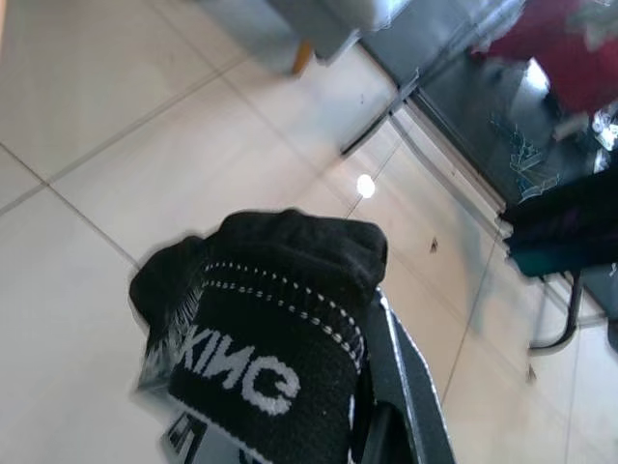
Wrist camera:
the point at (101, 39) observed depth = 882 mm
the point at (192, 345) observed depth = 74 mm
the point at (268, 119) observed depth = 1056 mm
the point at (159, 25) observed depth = 962 mm
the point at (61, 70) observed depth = 831 mm
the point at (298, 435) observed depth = 61 mm
